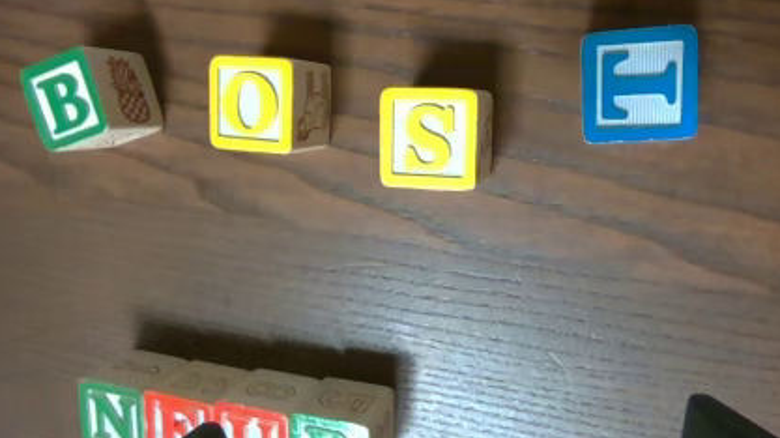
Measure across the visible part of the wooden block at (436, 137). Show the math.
Actual span ≈ 3.0 cm
Edges: (436, 88), (436, 189)
Apparent span = 189 - 88 = 101 px
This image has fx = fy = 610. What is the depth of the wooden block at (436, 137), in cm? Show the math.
Distance = focal length · actual span / apparent span = 610 · 3.0 / 101 = 18.1 cm
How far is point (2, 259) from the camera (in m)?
0.271
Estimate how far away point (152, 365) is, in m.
0.250
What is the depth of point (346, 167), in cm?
22.2
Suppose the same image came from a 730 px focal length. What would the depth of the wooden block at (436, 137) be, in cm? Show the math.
Distance = focal length · actual span / apparent span = 730 · 3.0 / 101 = 21.7 cm
